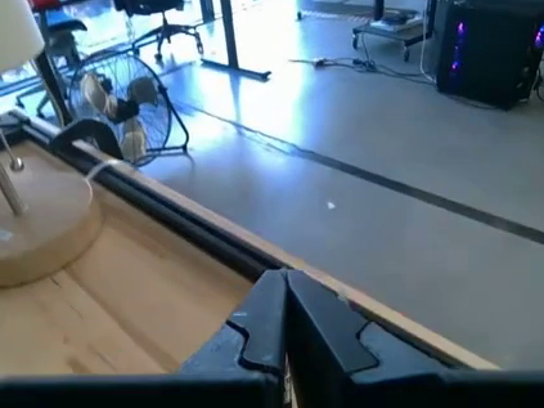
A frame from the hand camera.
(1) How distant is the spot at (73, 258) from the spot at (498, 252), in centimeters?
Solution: 153.7
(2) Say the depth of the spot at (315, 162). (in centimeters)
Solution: 211.8
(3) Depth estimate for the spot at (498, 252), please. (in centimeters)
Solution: 153.7
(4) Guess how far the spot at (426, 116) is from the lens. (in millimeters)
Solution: 2425
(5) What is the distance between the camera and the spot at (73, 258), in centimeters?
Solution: 37.2
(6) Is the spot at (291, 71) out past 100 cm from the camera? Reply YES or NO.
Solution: YES.
